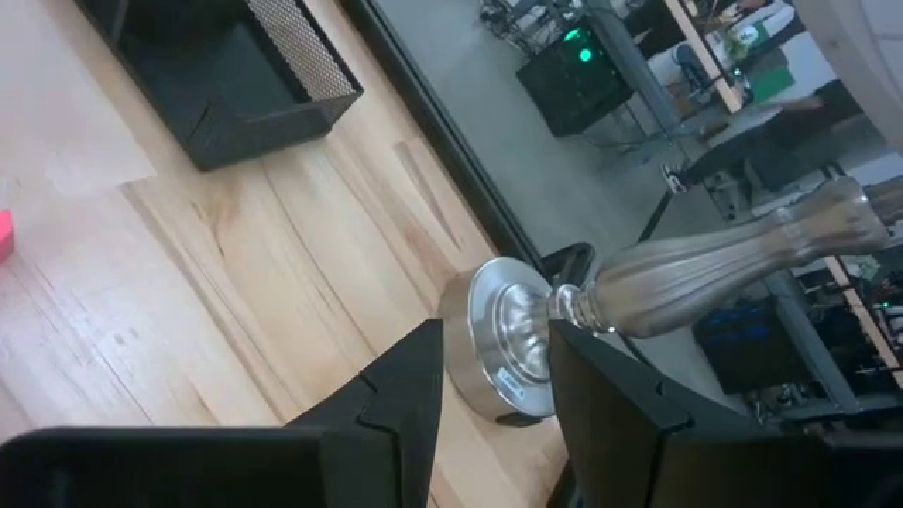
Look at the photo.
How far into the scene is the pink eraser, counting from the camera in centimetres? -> 17.6
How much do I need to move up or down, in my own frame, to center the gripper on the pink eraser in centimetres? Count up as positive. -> 1.0
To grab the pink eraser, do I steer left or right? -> left
